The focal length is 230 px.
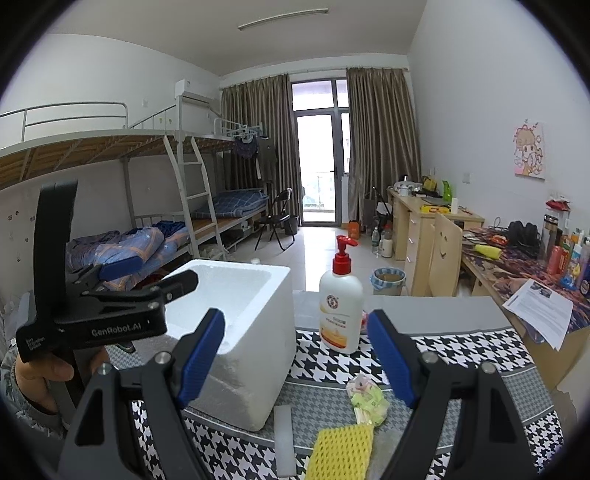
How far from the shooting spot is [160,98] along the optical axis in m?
2.186

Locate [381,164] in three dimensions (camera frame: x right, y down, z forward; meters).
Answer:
(1.340, -1.368, 3.182)

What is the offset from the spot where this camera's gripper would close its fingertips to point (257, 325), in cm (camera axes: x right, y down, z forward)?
(-3.8, 3.6, 8.2)

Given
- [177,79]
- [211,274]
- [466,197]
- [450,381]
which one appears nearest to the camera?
[450,381]

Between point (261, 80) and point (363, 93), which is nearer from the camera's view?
point (363, 93)

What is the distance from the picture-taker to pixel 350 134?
3178 mm

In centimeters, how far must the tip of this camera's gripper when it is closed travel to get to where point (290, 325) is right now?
20.0

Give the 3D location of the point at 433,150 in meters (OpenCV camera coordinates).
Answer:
(1.777, -1.299, 2.317)

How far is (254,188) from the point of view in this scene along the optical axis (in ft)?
12.423

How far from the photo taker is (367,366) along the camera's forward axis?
32.1cm

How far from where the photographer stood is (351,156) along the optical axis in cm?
331.7

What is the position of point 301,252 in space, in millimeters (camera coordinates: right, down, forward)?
(74, 7, 2894)

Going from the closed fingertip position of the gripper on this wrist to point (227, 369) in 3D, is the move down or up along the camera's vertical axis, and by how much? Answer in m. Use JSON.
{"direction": "down", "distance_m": 0.066}

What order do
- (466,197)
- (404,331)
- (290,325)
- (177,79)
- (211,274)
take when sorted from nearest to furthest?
(290,325)
(211,274)
(404,331)
(466,197)
(177,79)

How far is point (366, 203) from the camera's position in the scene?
10.327ft

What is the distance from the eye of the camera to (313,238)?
3.377m

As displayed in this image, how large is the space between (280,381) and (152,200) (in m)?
3.043

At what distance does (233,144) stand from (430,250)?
8.884 ft

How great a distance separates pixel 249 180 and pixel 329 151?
1497 mm

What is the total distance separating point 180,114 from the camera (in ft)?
5.210

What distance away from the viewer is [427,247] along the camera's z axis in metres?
1.460

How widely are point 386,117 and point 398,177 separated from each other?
0.992 meters

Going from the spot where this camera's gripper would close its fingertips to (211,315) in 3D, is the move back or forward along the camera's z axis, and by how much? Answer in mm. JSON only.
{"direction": "back", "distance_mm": 20}

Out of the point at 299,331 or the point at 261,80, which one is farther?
the point at 261,80

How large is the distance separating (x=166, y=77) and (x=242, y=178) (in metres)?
2.322

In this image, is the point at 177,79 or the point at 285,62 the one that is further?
the point at 285,62

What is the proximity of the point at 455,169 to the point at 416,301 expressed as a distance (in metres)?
2.033
